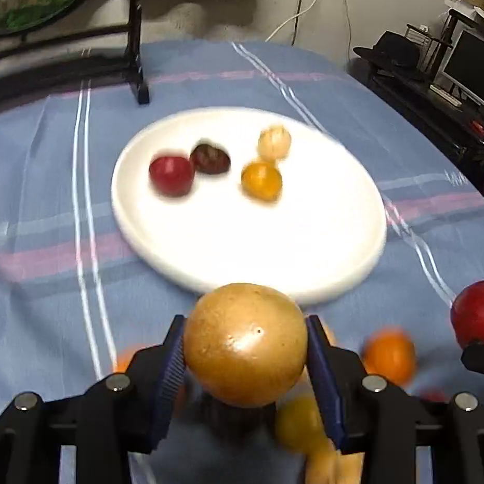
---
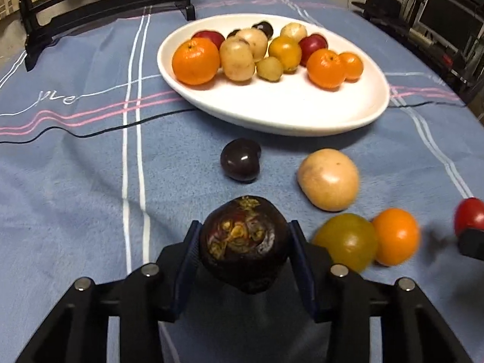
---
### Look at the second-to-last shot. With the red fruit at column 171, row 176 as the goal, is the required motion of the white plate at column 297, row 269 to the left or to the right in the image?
left

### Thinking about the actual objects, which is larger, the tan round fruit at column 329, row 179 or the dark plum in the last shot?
the tan round fruit

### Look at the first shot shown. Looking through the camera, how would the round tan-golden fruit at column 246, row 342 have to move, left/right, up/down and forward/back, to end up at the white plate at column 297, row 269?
right: 44 mm, then up: 7 mm, then forward: 170 mm

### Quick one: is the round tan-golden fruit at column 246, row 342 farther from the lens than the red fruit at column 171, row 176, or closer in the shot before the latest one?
closer

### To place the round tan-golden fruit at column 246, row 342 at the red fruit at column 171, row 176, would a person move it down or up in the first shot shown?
up

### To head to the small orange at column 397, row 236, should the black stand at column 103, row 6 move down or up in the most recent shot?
down

